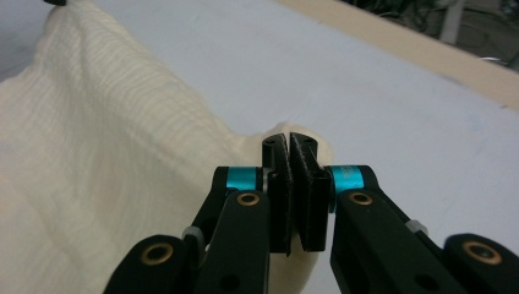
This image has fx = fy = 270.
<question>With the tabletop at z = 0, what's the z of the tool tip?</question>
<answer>8.1 cm</answer>
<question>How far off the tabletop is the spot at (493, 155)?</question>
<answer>0.0 cm</answer>
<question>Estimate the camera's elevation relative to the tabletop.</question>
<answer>17.9 cm</answer>
